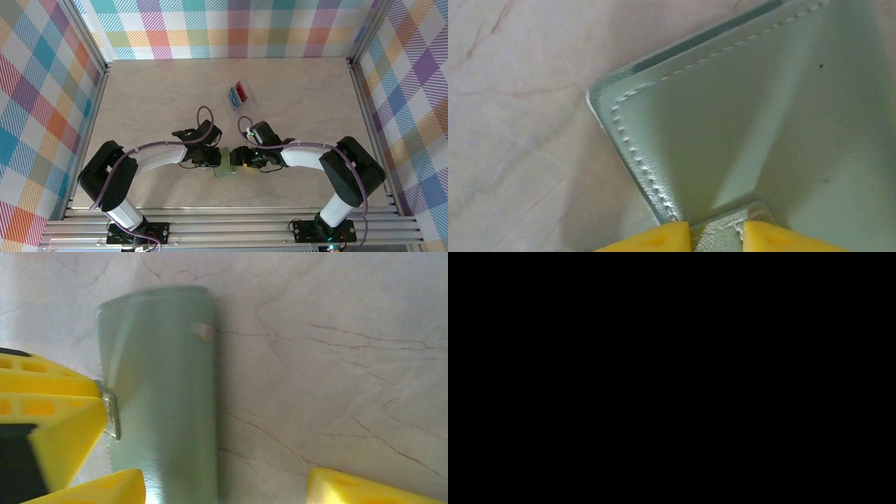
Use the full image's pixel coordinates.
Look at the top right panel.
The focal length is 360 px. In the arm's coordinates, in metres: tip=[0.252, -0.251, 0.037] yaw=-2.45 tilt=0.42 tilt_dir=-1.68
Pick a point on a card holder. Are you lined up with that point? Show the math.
Card holder: at (791, 130)
Spot straight below the gripper: (710, 230)
Offset right in the picture ~ 0.024 m
Offset up in the picture ~ 0.026 m
Picture right, in the arm's axes = (cos(yaw), sin(yaw)) = (cos(-2.45), sin(-2.45)) = (-0.770, -0.638)
Picture up, in the arm's axes = (-sin(yaw), cos(yaw)) = (0.638, -0.770)
Move = offset right * picture right + offset up * picture up = 0.024 * (-0.770, -0.638) + 0.026 * (0.638, -0.770) = (-0.002, -0.035) m
New position = tip + move = (0.252, -0.251) + (-0.002, -0.035) = (0.250, -0.286) m
Length of the move = sqrt((-0.002)**2 + (-0.035)**2) = 0.035 m
Lined up (within 0.02 m)? 0.035 >= 0.02, so no
